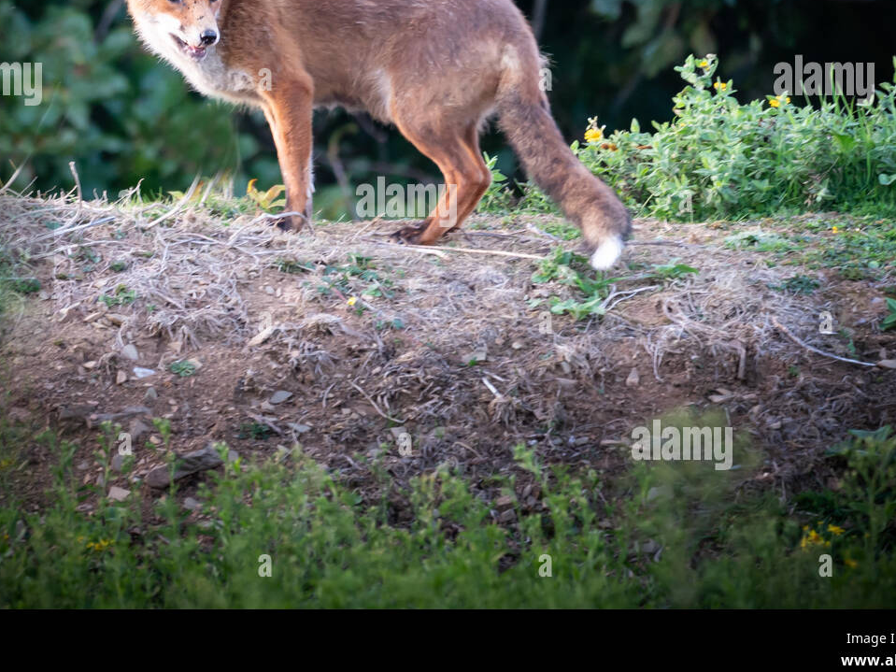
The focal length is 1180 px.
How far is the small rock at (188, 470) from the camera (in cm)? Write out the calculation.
Endpoints: (145, 482), (219, 453)
Physical span ≈ 26.6 cm
Apparent span = √((219 - 145)² + (482 - 453)²) = 79 px
Depth = focal length × physical span / apparent span = 1180 × 26.6 / 79 = 397.3 cm
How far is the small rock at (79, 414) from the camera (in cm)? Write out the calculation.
Endpoints: (57, 411), (95, 411)
Physical span ≈ 13.2 cm
Apparent span = 95 - 57 = 38 px
Depth = focal length × physical span / apparent span = 1180 × 13.2 / 38 = 409.9 cm
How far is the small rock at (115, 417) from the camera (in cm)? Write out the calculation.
Endpoints: (86, 422), (150, 409)
Physical span ≈ 22.7 cm
Apparent span = √((150 - 86)² + (422 - 409)²) = 65 px
Depth = focal length × physical span / apparent span = 1180 × 22.7 / 65 = 412.1 cm
